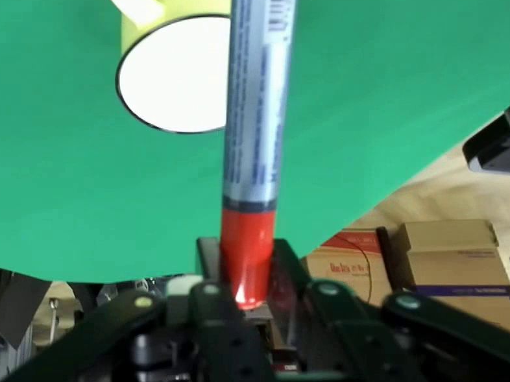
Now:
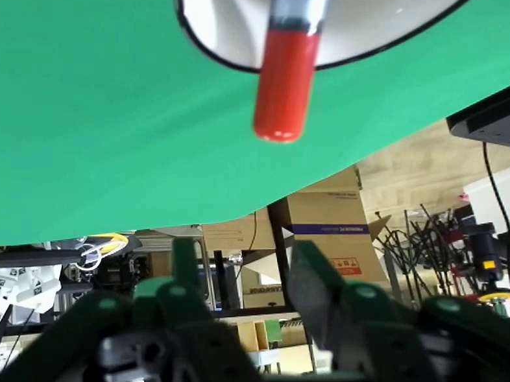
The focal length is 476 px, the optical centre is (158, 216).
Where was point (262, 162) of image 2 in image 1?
[290, 203]
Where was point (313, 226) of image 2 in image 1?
[442, 287]
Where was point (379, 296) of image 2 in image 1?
on the gripper
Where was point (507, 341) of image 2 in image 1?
on the gripper
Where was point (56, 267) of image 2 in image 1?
hidden
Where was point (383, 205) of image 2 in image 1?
out of view
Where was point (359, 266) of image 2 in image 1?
hidden
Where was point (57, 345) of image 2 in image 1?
on the gripper
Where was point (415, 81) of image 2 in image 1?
[383, 128]
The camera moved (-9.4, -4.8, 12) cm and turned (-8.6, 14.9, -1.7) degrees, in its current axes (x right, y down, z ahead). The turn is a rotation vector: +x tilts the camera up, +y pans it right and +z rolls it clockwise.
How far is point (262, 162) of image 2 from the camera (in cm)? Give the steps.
Same point in image 1: (290, 203)
Lens distortion: small
Without the rotation = (290, 203) rotated by (8.6, -14.9, 1.7) degrees = (165, 134)
Parallax in x = 165 - 262 = -97 px
Pixels from centre = 165 - 158 = 7 px
Depth = (focal length · move right - pixels from centre · move ahead) / parallax = (476 · (-9.4) - 7 · 12) / (-97) = (-4474.4 - 84) / (-97) = -4558.4 / (-97) = 47.0 cm
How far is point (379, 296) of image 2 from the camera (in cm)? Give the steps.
Same point in image 1: it moves with the camera, so can't triangulate
Estimated depth ≈ 12.6 cm
